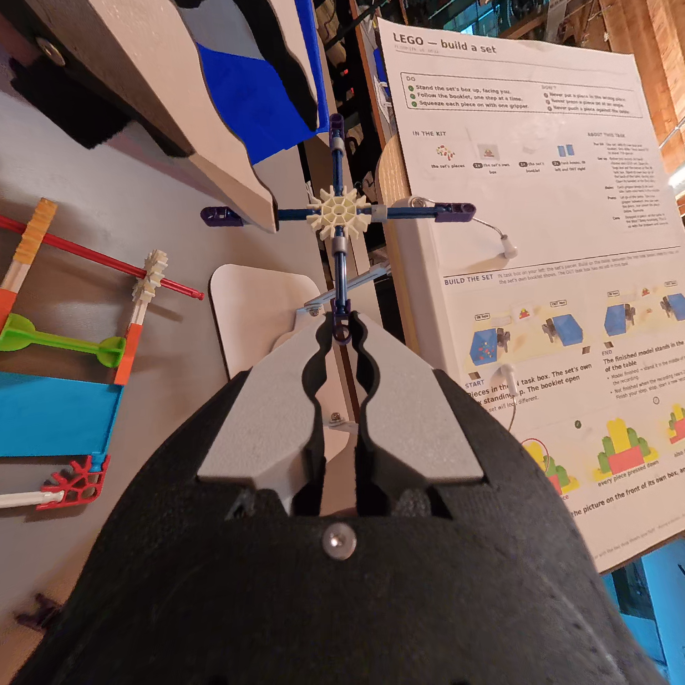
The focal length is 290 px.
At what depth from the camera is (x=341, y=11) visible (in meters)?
1.77

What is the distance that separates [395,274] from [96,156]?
0.724 ft

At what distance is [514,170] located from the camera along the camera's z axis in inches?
9.32

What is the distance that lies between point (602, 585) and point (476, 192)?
246 millimetres

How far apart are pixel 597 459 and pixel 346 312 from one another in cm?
23.9

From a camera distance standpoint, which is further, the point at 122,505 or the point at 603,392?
the point at 603,392

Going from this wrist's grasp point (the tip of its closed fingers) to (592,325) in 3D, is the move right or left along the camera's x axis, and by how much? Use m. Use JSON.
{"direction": "right", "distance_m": 0.207}

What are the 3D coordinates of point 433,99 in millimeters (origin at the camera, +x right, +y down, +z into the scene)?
(71, -191, 225)

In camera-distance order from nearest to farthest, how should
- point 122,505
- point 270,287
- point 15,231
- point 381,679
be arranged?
point 381,679, point 122,505, point 15,231, point 270,287

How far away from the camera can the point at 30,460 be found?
0.471ft

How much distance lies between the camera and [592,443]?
0.744 ft

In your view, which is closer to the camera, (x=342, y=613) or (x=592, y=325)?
(x=342, y=613)

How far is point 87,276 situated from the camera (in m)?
0.18

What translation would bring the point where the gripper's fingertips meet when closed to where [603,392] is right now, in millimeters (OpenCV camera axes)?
(213, 56, 83)

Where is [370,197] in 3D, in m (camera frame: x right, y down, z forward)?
(0.206, -1.084, 2.142)

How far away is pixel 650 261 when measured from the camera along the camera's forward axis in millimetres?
262

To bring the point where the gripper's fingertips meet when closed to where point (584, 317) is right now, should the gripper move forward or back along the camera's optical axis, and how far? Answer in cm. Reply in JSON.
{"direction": "forward", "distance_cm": 8.5}

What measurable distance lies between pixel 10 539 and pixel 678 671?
25.974 ft

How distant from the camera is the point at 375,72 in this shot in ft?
5.69

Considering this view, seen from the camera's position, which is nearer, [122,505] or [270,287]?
[122,505]

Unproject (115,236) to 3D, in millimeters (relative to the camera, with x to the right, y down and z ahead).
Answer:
(-155, -72, 196)

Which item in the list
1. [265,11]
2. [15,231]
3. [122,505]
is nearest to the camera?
[122,505]

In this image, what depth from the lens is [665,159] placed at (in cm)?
354.5

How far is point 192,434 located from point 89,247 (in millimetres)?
185

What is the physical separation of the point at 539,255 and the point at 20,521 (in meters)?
0.36

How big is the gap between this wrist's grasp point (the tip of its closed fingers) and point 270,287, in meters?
0.18

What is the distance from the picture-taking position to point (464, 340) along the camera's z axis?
0.693ft
